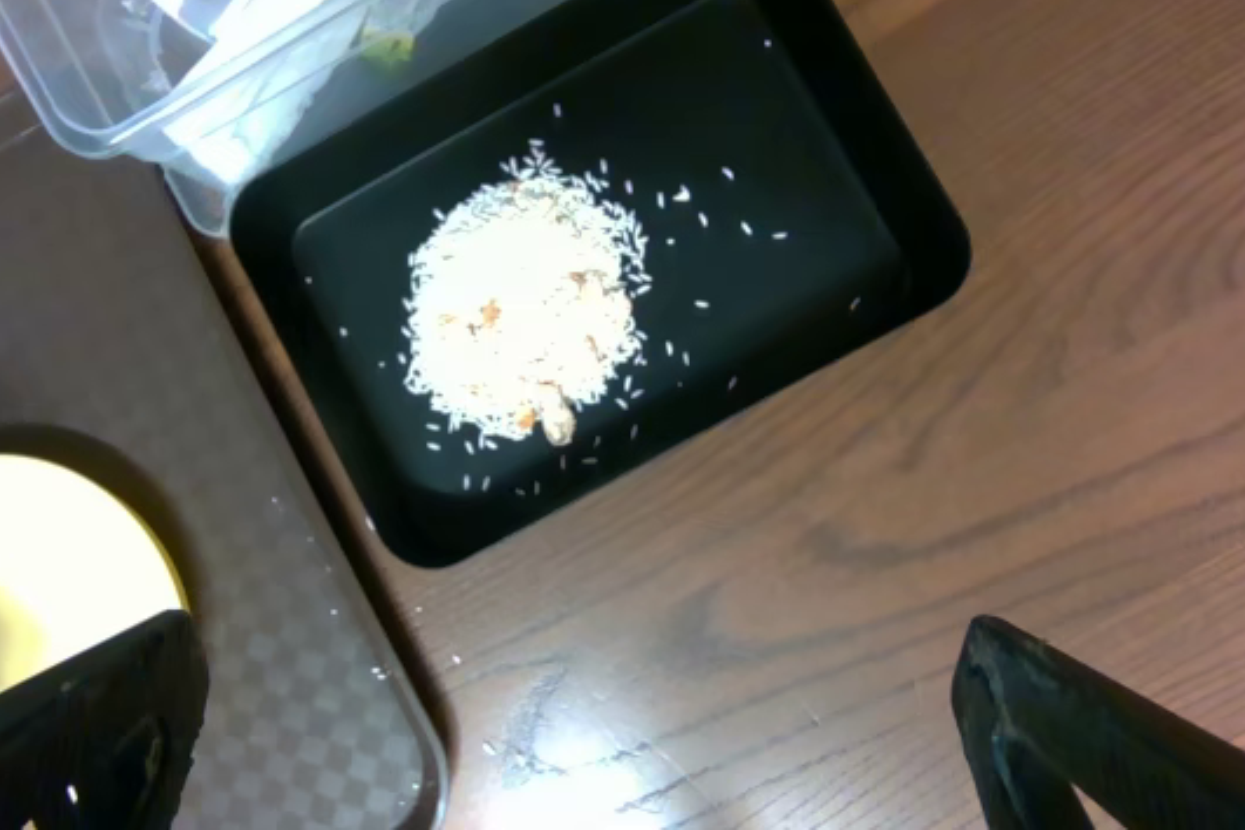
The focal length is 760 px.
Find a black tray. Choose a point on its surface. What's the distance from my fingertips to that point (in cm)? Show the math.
Where the fingertips would meet: at (568, 684), depth ≈ 9.5 cm
Black tray: at (704, 78), depth ≈ 35.1 cm
Ahead = object depth − fingertip depth = 35.1 − 9.5 = 25.6 cm
Right of the fingertips ≈ 6.2 cm
Down from the fingertips ≈ -18.6 cm
Total distance = √(ahead² + right² + down²) = √(25.6² + 6.2² + (-18.6)²) = 32.2 cm
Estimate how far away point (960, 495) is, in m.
0.336
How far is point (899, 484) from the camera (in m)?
0.338
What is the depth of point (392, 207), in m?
0.358
